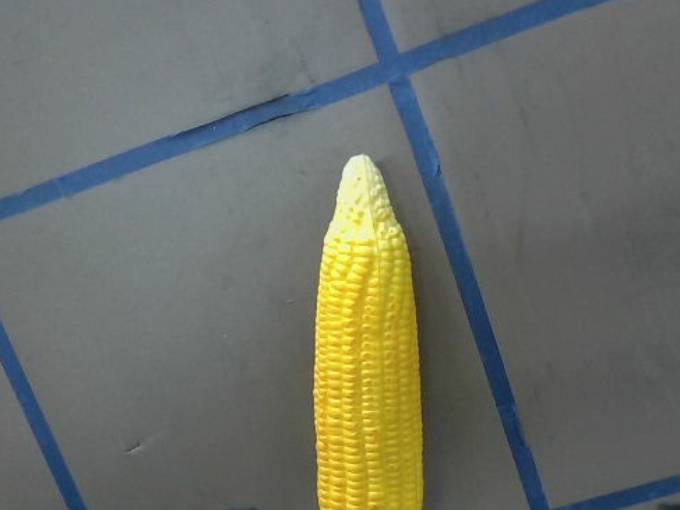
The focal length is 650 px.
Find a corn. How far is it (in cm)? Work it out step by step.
Pixel: (367, 419)
Edges: (316, 357), (418, 355)
Span in pixels = √((418 - 316)² + (357 - 355)²) = 102 px
True span ≈ 4.6 cm
Depth = focal length × true span / span in pixels = 650 × 4.6 / 102 = 29.3 cm
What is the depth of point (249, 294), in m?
0.324
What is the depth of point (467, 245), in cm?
31.4
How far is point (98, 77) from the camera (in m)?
0.308
